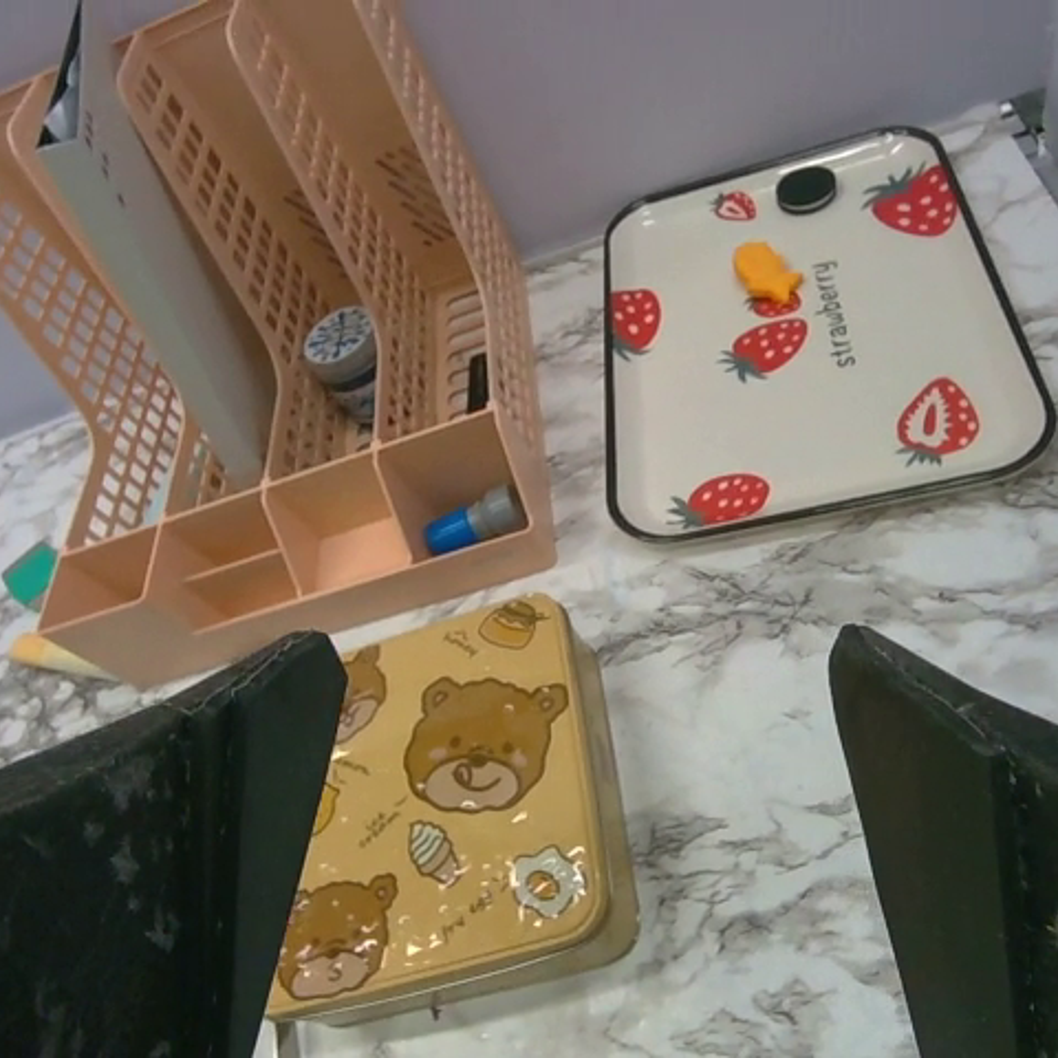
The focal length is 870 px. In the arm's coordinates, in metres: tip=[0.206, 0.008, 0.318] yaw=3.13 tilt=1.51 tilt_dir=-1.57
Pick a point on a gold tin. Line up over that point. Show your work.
Gold tin: at (468, 871)
Spot straight below the gripper: (816, 966)
Offset right in the image ≈ -0.146 m
Offset up in the image ≈ 0.040 m
Image right, in the arm's axes = (cos(yaw), sin(yaw)) = (cos(3.13), sin(3.13)) = (-1.000, 0.012)
Image up, in the arm's axes = (-sin(yaw), cos(yaw)) = (-0.012, -1.000)
Move = offset right * image right + offset up * image up = -0.146 * (-1.000, 0.012) + 0.040 * (-0.012, -1.000) = (0.146, -0.042) m
New position = tip + move = (0.206, 0.008) + (0.146, -0.042) = (0.352, -0.034) m
Distance to move = sqrt(0.146^2 + (-0.042)^2) = 0.152 m
Already lined up (within 0.02 m)? 0.152 >= 0.02, so no
